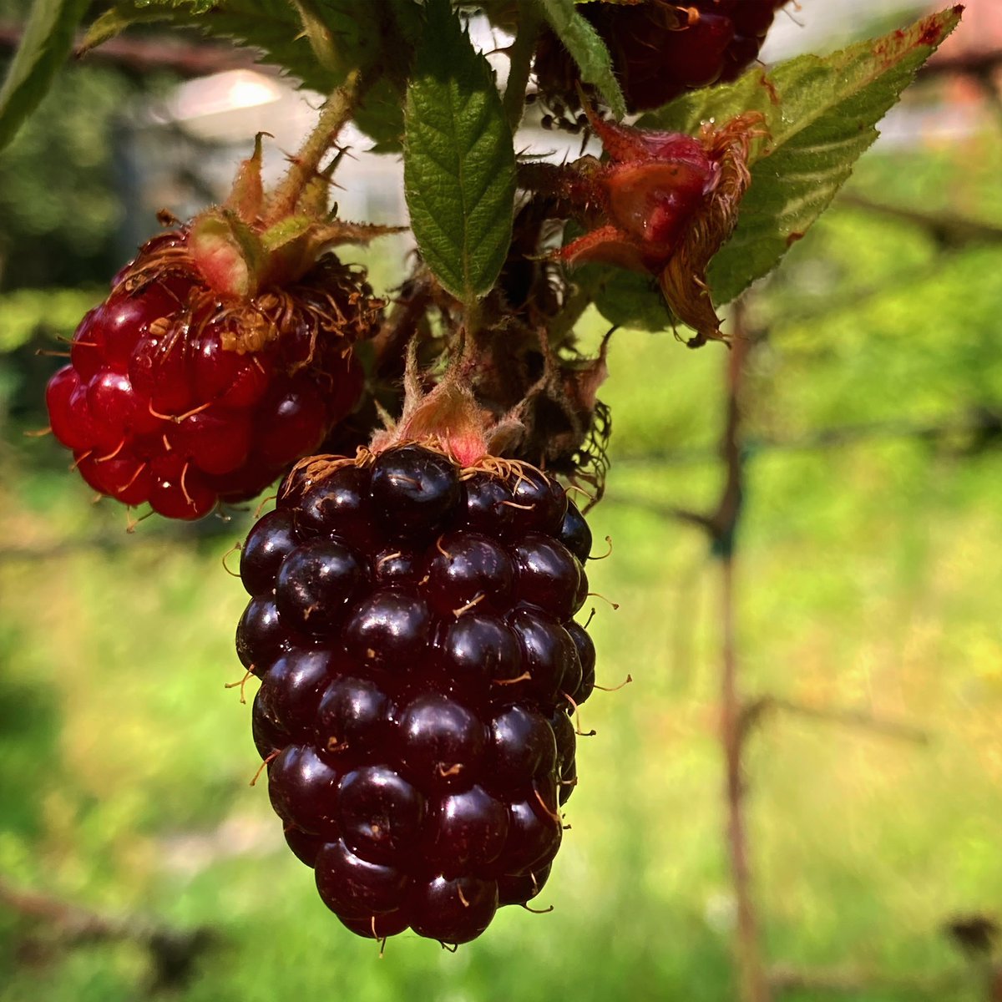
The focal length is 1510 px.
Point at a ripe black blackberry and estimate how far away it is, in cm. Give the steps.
Position in the image: (417, 680)
Edges: (409, 447), (432, 937)
Size in the image = sqrt((432 - 409)**2 + (937 - 447)**2) = 491 px
Physical size ~ 3.2 cm
Depth = focal length * physical size / size in the image = 1510 * 3.2 / 491 = 9.8 cm
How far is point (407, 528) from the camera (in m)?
0.10
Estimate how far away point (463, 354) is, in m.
0.10
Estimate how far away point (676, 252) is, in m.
0.10
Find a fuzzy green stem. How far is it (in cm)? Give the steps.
Position in the image: (315, 149)
Edges: (266, 225), (356, 70)
Size in the image = sqrt((356 - 266)**2 + (225 - 70)**2) = 179 px
Physical size ~ 1.2 cm
Depth = focal length * physical size / size in the image = 1510 * 1.2 / 179 = 10.1 cm
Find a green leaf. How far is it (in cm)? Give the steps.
Position in the image: (802, 136)
Edges: (710, 284), (956, 7)
Size in the image = sqrt((956 - 710)**2 + (284 - 7)**2) = 370 px
Physical size ~ 2.4 cm
Depth = focal length * physical size / size in the image = 1510 * 2.4 / 370 = 9.8 cm
